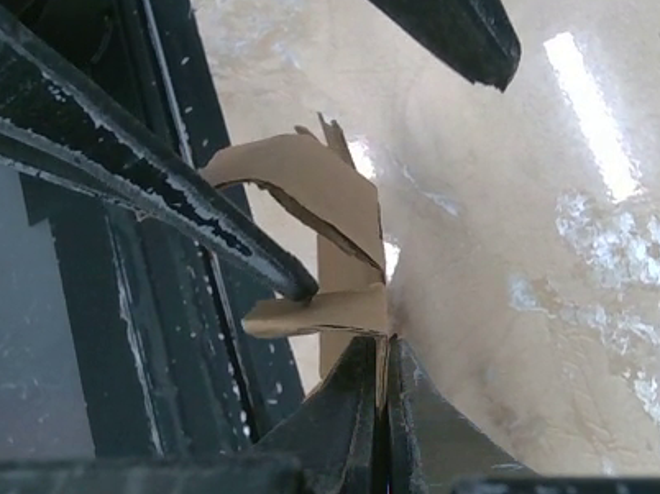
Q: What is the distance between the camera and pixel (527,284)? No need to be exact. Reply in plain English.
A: Relative to the camera, pixel (527,284) sits at a depth of 35 cm.
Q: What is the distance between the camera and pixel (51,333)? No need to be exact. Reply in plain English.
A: Relative to the camera, pixel (51,333) sits at a depth of 46 cm.
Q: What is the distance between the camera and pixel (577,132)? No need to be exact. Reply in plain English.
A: Relative to the camera, pixel (577,132) sits at a depth of 35 cm.
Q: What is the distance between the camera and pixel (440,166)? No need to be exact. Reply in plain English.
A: Relative to the camera, pixel (440,166) sits at a depth of 38 cm.
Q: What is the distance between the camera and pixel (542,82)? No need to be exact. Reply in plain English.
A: Relative to the camera, pixel (542,82) sits at a depth of 36 cm.
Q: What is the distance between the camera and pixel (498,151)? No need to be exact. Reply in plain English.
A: Relative to the camera, pixel (498,151) sits at a depth of 37 cm.
